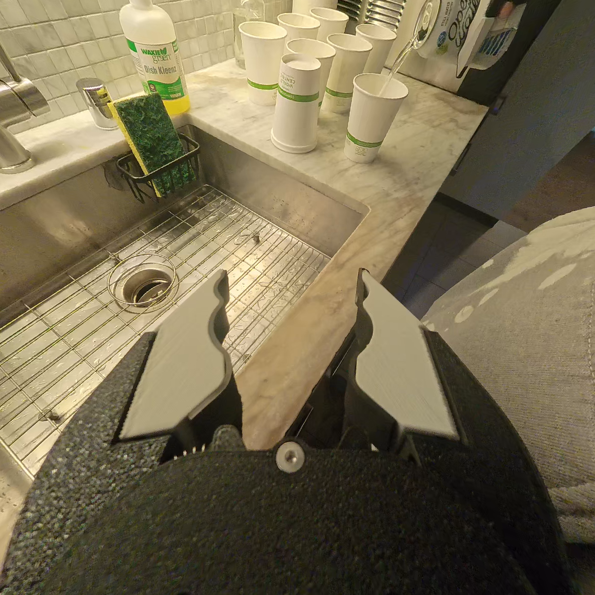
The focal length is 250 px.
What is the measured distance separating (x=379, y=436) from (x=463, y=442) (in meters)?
0.020

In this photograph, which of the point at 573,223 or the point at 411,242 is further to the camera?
the point at 411,242

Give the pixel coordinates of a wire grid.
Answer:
[96, 322]

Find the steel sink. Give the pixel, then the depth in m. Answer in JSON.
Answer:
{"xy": [289, 199], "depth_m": 0.508}

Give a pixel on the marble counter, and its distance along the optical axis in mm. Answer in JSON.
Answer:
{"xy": [380, 180], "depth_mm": 454}

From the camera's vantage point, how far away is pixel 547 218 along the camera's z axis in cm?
189.2

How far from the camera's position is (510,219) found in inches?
72.36

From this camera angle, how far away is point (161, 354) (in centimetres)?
8.1

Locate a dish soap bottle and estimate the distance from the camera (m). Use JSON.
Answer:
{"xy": [151, 55], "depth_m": 0.409}

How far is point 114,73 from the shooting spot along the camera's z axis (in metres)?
0.472

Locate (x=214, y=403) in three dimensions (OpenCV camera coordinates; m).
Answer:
(-0.022, 0.028, 0.066)

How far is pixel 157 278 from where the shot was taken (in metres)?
0.523

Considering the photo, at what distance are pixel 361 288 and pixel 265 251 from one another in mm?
459

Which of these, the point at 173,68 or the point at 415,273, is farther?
the point at 415,273

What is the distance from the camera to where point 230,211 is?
0.610 m

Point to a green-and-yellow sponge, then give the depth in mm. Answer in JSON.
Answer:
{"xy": [151, 141], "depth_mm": 451}

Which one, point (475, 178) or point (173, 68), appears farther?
point (475, 178)

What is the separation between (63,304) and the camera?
45.0 centimetres

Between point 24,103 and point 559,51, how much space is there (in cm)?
189.8

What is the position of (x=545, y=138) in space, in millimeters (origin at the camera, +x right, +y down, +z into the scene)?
(1308, -836, 1316)

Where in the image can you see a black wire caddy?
[161, 180]

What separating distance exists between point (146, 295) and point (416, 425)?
552mm

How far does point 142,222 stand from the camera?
54.9 centimetres
